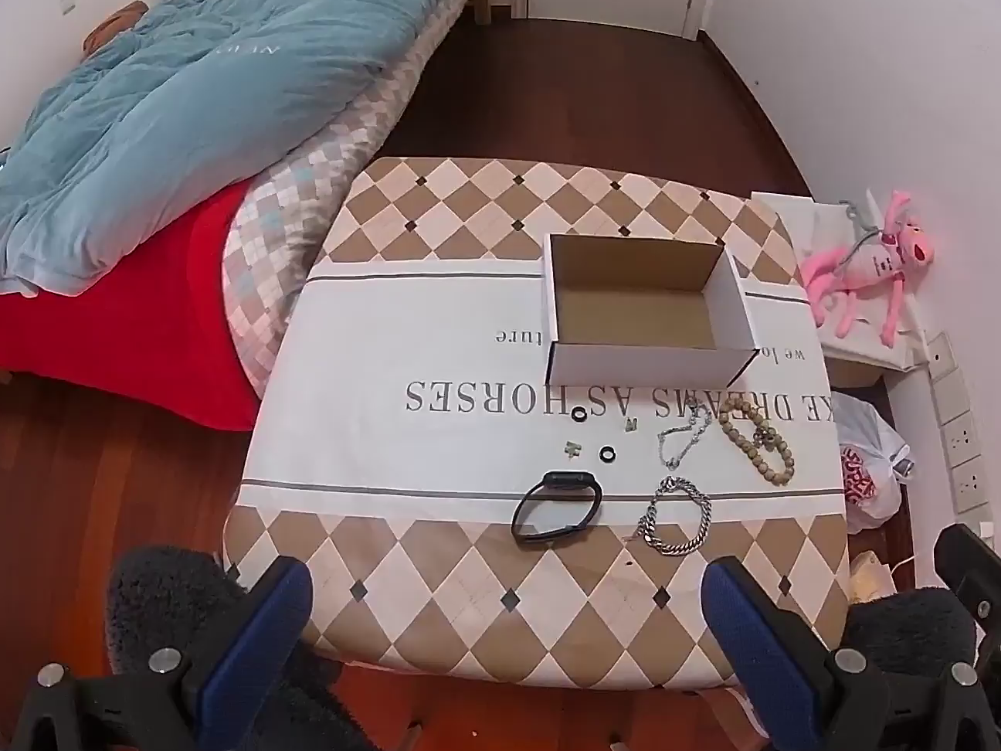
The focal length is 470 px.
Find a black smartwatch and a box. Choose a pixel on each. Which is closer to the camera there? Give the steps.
Black smartwatch: pixel (558, 484), depth ≈ 36.1 cm
Box: pixel (656, 313), depth ≈ 45.1 cm
Depths: 36.1 < 45.1
Answer: black smartwatch
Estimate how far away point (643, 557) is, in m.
0.363
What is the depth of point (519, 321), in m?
0.450
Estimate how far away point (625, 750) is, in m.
0.601
